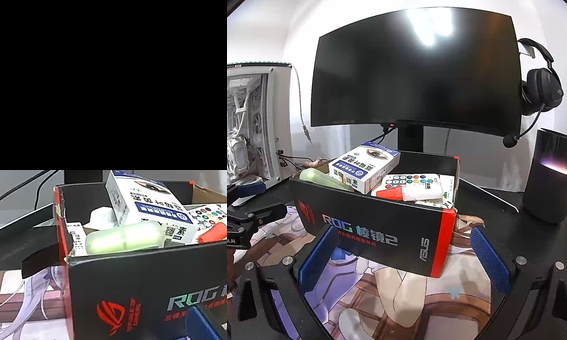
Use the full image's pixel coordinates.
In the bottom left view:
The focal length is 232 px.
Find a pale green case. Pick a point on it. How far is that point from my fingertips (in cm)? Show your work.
Where the fingertips would meet: at (89, 299), depth ≈ 13.1 cm
Pale green case: at (123, 238), depth ≈ 14.8 cm
Ahead = object depth - fingertip depth = 14.8 - 13.1 = 1.7 cm
Right of the fingertips ≈ 2.2 cm
Down from the fingertips ≈ -3.5 cm
Distance = √(ahead² + right² + down²) = √(1.7² + 2.2² + (-3.5)²) = 4.5 cm
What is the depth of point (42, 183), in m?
0.55
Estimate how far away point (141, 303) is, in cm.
16.1
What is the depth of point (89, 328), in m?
0.16
